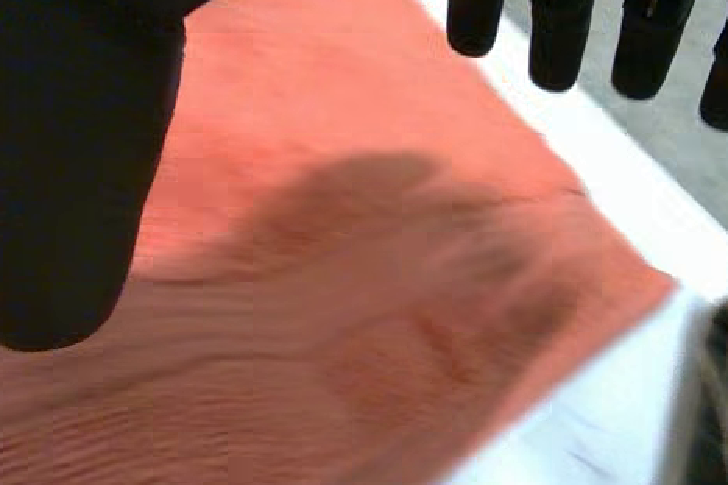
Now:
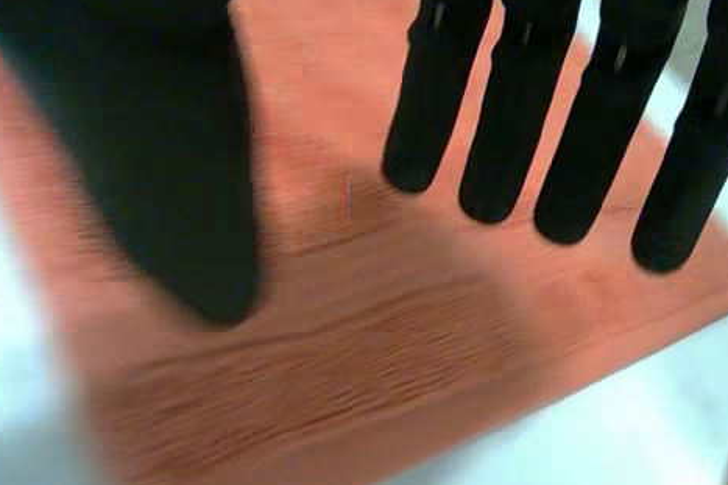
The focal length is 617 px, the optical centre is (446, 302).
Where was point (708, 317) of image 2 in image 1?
[595, 349]
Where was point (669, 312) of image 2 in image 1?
[543, 353]
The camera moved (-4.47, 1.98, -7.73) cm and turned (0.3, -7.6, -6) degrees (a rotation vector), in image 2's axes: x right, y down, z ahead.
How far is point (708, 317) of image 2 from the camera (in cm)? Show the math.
Match in image 1: (595, 349)
Lens distortion: small
With the camera's turn undone = (595, 349) rotated by (-0.3, 7.6, 6) degrees = (679, 375)
Disparity in y = 375 - 317 = 58 px
Pixels from centre = 375 - 302 = 73 px
Depth = (focal length × move down - pixels from centre × move ahead) / disparity = (617 × 1.98 - 73 × (-7.73)) / 58 = (1221.66 - (-564.29)) / 58 = 1785.95 / 58 = 30.8 cm
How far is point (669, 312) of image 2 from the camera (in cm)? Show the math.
Match in image 1: (543, 353)
Lens distortion: small
With the camera's turn undone = (543, 353) rotated by (-0.3, 7.6, 6) degrees = (623, 372)
Disparity in y = 372 - 312 = 60 px
Pixels from centre = 372 - 302 = 70 px
Depth = (focal length × move down - pixels from centre × move ahead) / disparity = (617 × 1.98 - 70 × (-7.73)) / 60 = (1221.66 - (-541.1)) / 60 = 1762.76 / 60 = 29.4 cm
